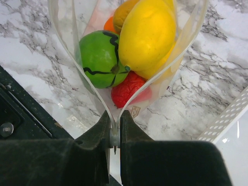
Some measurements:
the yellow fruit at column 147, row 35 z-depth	15 centimeters
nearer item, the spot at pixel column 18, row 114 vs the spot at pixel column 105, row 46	the spot at pixel column 105, row 46
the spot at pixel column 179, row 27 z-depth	34 centimeters
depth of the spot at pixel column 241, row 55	33 centimeters
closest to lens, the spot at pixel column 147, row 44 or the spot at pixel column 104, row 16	the spot at pixel column 147, row 44
